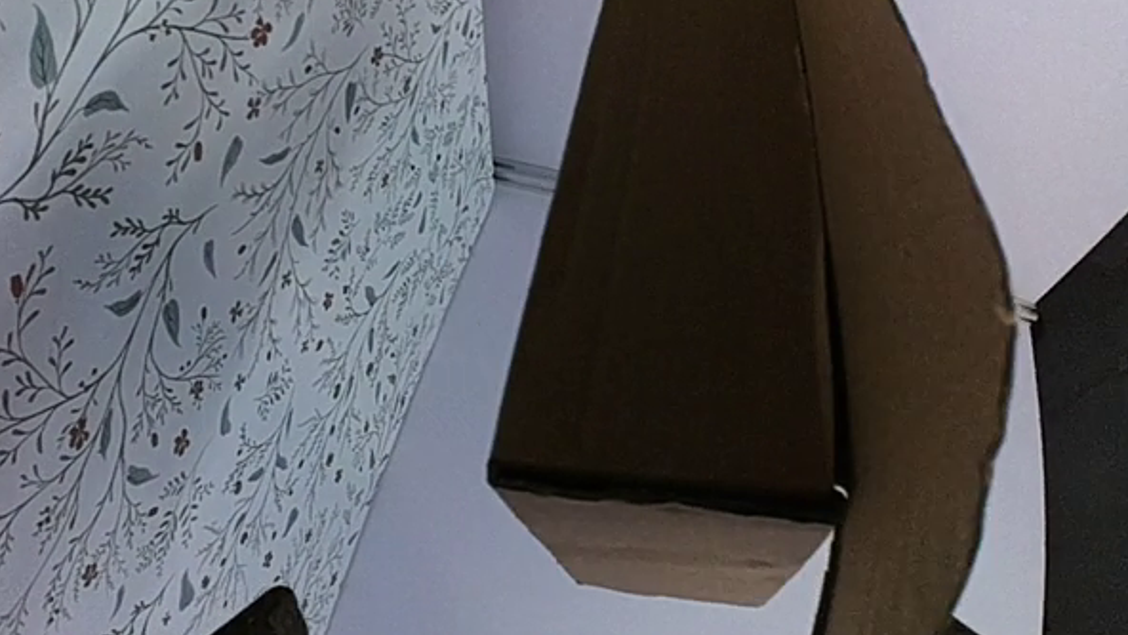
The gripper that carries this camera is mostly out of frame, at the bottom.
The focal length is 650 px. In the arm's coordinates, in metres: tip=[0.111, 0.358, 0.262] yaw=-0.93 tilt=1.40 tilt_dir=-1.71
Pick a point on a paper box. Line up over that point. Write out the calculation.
Paper box: pixel (765, 357)
Where the gripper would land: left of the picture
Gap right in the picture ≈ 0.046 m
Gap up in the picture ≈ 0.015 m
Picture right, in the arm's axes = (cos(yaw), sin(yaw)) = (cos(-0.93), sin(-0.93)) = (0.598, -0.802)
Picture up, in the arm's axes = (-sin(yaw), cos(yaw)) = (0.802, 0.598)
Move = gap right × picture right + gap up × picture up = 0.046 × (0.598, -0.802) + 0.015 × (0.802, 0.598) = (0.040, -0.028) m
Goal = tip + move = (0.111, 0.358) + (0.040, -0.028) = (0.151, 0.330) m
Length of the move = √(0.040² + (-0.028)²) = 0.049 m
Lined up already (within 0.02 m)? 0.049 ≥ 0.02, so no
